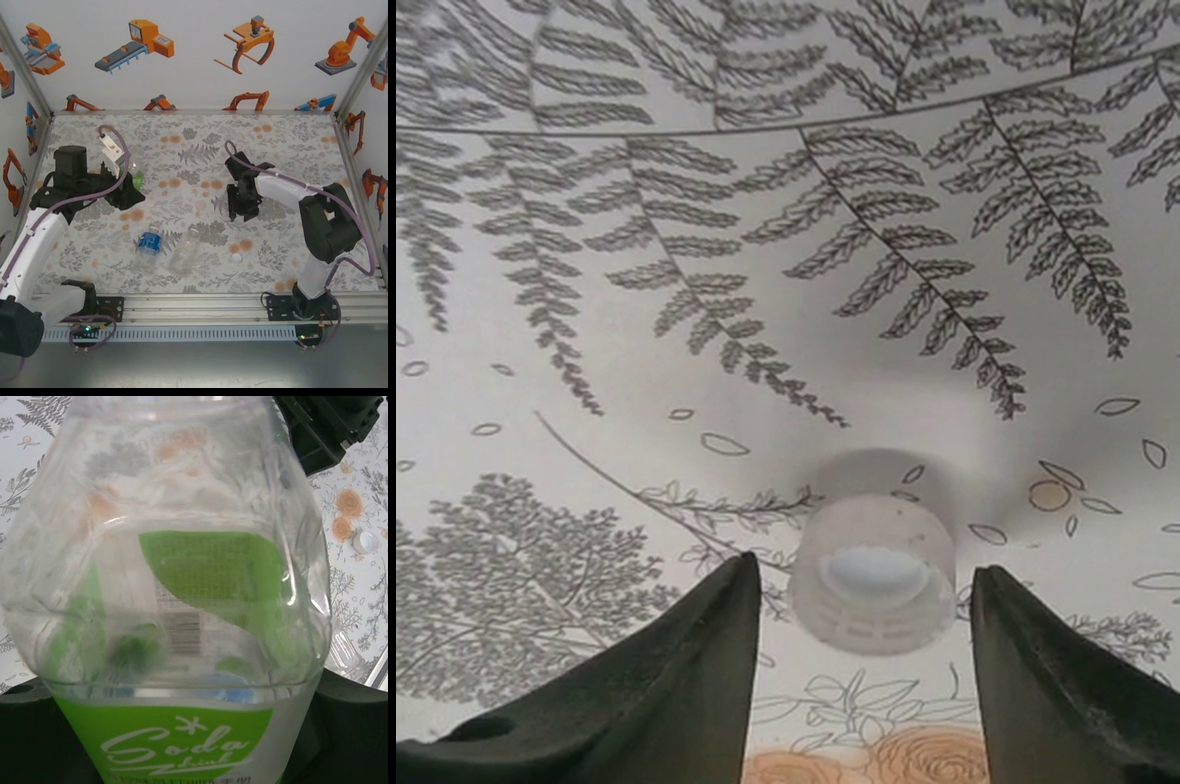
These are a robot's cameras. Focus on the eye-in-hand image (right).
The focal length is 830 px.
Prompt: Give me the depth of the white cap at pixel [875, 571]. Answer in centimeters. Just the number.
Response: 15.5

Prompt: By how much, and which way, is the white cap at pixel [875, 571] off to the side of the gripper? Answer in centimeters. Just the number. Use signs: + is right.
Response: +0.2

